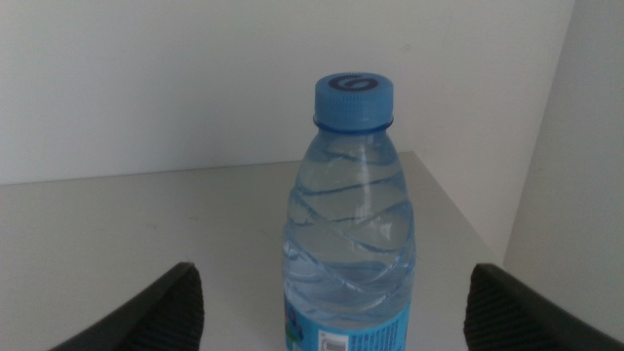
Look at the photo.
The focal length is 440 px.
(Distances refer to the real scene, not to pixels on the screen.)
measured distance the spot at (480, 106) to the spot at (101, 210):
381mm
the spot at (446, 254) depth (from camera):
345mm
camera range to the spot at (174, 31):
380mm
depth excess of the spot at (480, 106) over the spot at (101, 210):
67mm
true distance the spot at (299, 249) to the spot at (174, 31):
263mm
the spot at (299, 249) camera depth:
202mm
